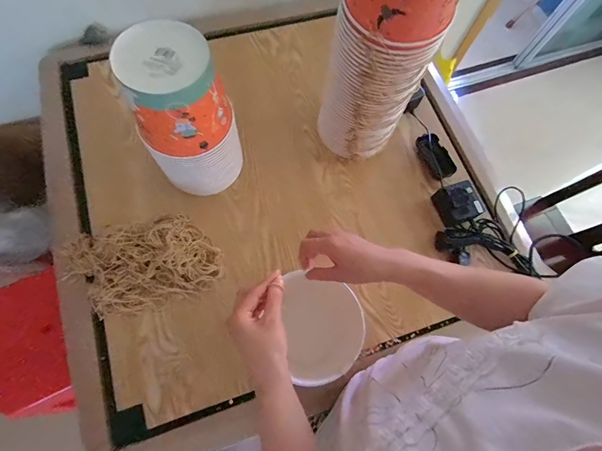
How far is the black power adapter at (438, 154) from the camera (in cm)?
69.9
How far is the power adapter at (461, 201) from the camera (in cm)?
67.1
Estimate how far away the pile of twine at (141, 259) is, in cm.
60.5
